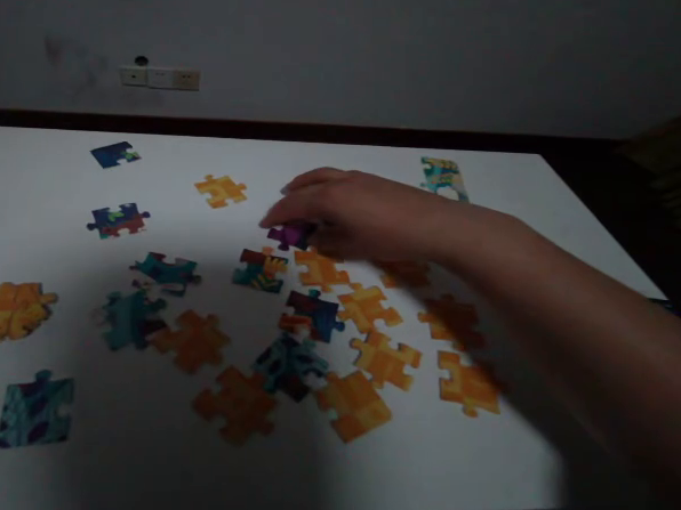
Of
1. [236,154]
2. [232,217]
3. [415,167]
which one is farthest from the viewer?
[415,167]

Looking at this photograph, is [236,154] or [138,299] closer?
[138,299]

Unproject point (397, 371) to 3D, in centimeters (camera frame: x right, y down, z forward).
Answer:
(3.8, 12.0, 33.5)

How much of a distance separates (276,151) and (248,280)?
8.86 inches

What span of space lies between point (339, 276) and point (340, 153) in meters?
0.228

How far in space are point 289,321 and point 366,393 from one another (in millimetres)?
87

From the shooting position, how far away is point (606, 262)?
0.494 metres

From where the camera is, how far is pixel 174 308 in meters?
0.284

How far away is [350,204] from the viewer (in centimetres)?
27.7

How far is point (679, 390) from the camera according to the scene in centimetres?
27.0

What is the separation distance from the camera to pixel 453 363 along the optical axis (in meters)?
0.362

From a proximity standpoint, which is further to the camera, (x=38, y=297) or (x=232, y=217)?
(x=232, y=217)

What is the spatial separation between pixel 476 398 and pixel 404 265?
14.5cm

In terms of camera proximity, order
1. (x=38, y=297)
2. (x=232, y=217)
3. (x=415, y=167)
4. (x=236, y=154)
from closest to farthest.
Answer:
(x=38, y=297) < (x=232, y=217) < (x=236, y=154) < (x=415, y=167)

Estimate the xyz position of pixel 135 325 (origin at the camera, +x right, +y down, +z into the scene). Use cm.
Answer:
(-16.2, 7.8, 26.5)

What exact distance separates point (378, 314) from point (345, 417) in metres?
0.108

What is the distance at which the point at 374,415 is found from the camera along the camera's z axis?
12.33 inches

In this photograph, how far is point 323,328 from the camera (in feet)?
1.078

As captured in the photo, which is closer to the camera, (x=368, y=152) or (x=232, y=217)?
(x=232, y=217)

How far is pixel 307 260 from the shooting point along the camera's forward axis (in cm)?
35.5

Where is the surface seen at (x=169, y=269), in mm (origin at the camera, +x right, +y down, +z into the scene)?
(-151, 20, 297)

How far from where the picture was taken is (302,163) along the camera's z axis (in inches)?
16.67

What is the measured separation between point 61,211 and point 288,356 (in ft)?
0.891
